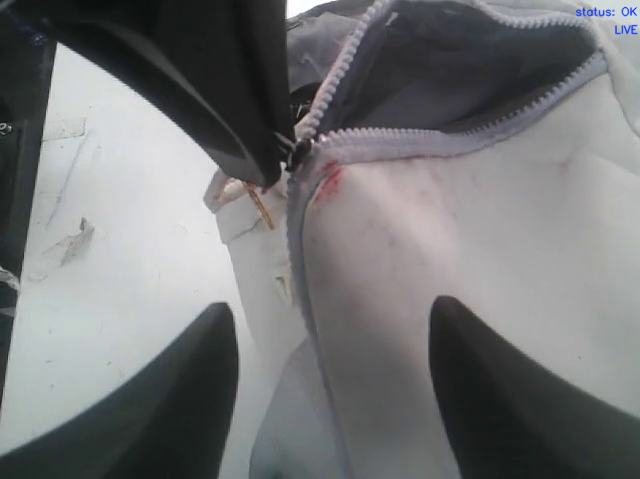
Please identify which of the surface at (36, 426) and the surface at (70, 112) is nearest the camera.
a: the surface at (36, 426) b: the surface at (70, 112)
a
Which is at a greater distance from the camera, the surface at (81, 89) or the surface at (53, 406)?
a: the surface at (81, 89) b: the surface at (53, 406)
a
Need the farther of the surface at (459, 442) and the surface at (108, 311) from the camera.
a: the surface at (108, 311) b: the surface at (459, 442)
a
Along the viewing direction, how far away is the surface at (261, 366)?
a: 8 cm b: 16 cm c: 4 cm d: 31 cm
d
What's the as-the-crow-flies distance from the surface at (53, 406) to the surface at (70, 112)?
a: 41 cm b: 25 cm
b
